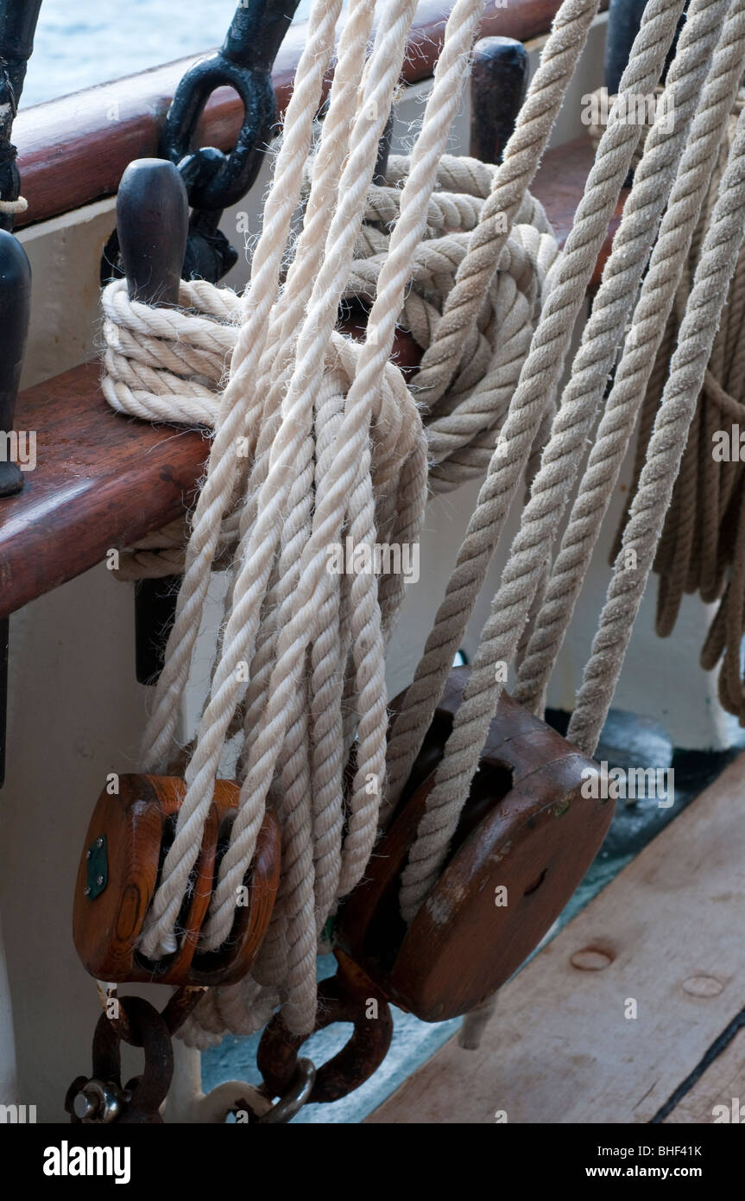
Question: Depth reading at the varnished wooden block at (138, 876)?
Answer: 1.35 m

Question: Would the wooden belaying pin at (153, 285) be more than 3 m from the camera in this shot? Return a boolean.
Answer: false

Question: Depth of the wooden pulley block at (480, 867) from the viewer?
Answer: 1.46 m

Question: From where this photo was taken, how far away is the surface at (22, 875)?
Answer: 1.84 m

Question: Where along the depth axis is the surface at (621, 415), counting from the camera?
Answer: 1.51 m

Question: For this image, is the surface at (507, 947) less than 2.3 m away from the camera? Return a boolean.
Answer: true

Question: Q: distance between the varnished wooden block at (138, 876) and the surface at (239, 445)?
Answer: 0.30 m

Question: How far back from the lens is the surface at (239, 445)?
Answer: 1.38 m

